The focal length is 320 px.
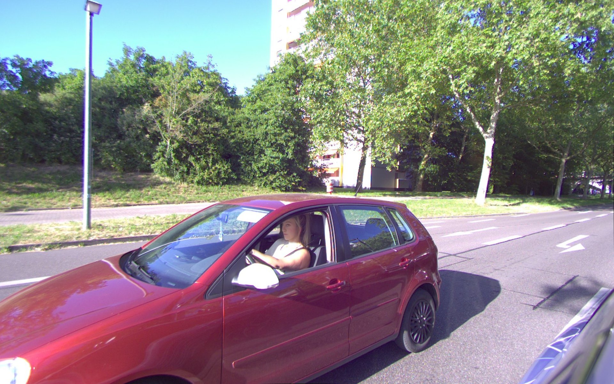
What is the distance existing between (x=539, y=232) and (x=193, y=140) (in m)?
19.0

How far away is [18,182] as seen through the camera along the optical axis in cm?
1531

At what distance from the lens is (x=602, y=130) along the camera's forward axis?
3158 cm

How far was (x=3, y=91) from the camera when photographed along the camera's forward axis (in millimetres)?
16054

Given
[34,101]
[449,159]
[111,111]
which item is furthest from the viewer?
[449,159]

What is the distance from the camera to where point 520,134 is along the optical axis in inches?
1633

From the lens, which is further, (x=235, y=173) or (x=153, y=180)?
(x=235, y=173)

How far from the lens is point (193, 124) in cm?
2094

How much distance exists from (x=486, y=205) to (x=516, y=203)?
6.88m

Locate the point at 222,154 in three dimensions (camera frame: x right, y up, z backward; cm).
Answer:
(-557, 227, -2201)

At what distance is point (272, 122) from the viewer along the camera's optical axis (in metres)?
22.6

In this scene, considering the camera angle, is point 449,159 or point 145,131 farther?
point 449,159

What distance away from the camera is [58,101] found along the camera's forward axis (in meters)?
20.4

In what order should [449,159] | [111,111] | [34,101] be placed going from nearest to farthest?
[34,101] → [111,111] → [449,159]

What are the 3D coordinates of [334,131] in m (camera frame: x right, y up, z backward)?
(2.12, 3.70, -21.33)

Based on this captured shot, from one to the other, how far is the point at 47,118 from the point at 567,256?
936 inches

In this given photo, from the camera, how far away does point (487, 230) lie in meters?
11.8

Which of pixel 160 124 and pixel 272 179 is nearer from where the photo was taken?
pixel 160 124

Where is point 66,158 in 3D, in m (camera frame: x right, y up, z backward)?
(-13.13, 1.60, -17.63)

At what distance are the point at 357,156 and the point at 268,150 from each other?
2673 centimetres

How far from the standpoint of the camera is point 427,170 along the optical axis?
125 feet

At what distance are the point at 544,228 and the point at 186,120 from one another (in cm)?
2006

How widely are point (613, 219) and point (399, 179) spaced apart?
32.9 metres
